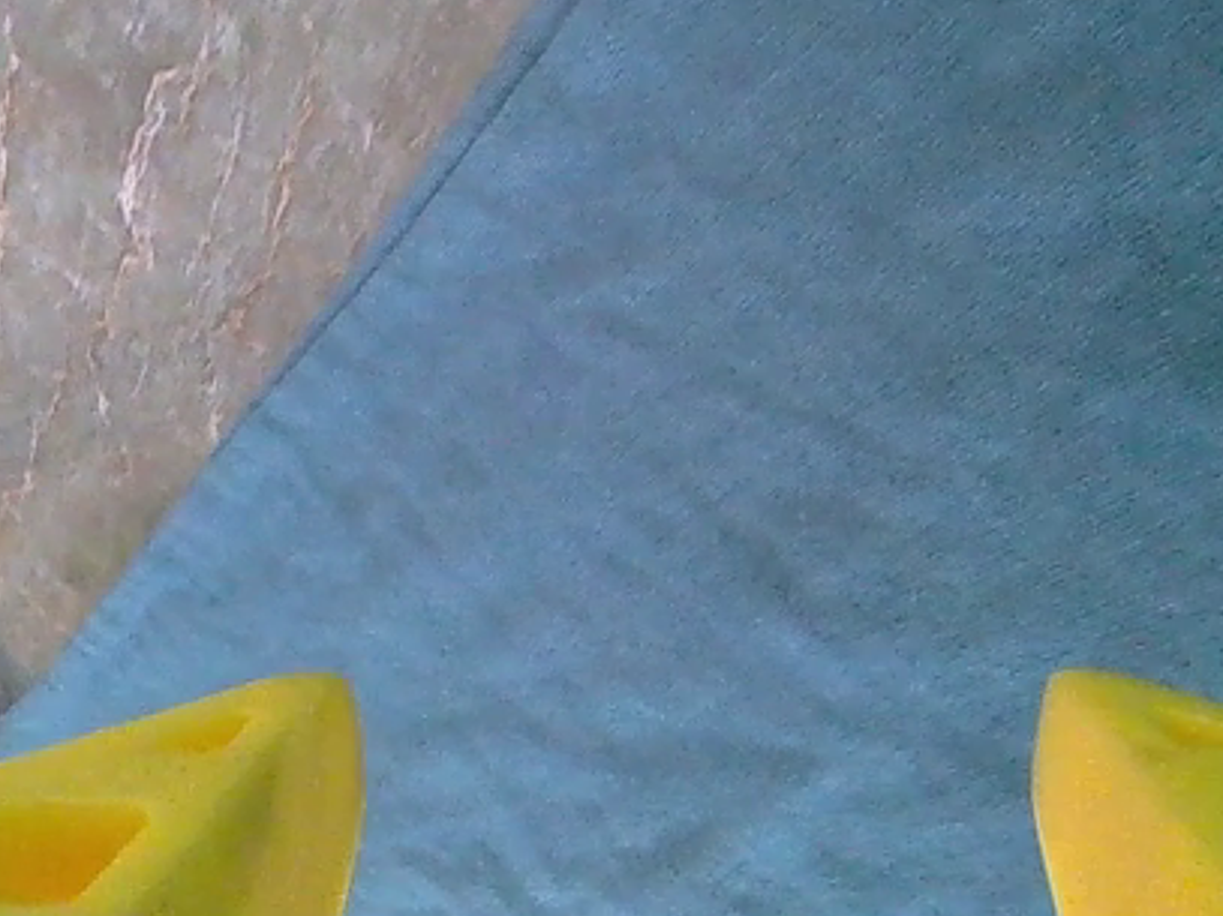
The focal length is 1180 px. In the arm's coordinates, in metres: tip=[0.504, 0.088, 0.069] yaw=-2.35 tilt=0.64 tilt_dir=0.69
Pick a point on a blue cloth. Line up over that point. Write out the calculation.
Blue cloth: pixel (1029, 220)
Where the gripper would land: (945, 481)
Error right in the picture ≈ 0.007 m
Error up in the picture ≈ 0.032 m
Picture right, in the arm's axes = (cos(yaw), sin(yaw)) = (cos(-2.35), sin(-2.35)) = (-0.703, -0.711)
Picture up, in the arm's axes = (-sin(yaw), cos(yaw)) = (0.711, -0.703)
Move = error right * picture right + error up * picture up = 0.007 * (-0.703, -0.711) + 0.032 * (0.711, -0.703) = (0.018, -0.027) m
Goal = tip + move = (0.504, 0.088) + (0.018, -0.027) = (0.522, 0.061) m
Length of the move = sqrt(0.018^2 + (-0.027)^2) = 0.032 m
Lined up to begin with (within 0.02 m)? 0.032 >= 0.02, so no
